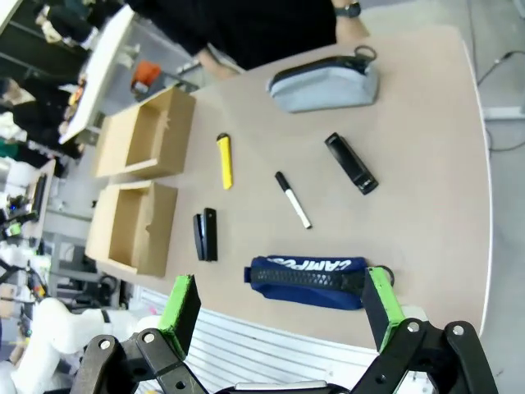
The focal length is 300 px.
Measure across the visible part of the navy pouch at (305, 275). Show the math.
True size ~ 8.2 cm
Edges: (305, 304), (306, 257)
Size in the image = sqrt((306 - 305)**2 + (304 - 257)**2) = 47 px
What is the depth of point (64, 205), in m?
2.017
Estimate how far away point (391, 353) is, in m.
0.083
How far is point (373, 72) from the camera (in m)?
0.470
